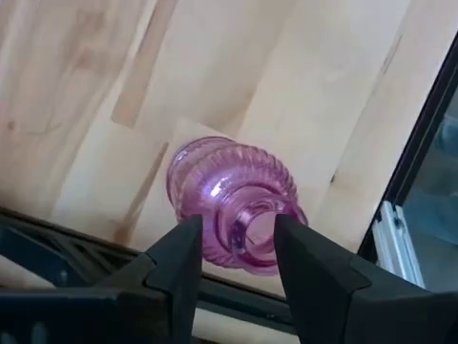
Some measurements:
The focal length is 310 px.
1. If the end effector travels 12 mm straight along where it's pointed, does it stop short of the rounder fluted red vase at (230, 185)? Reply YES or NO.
YES
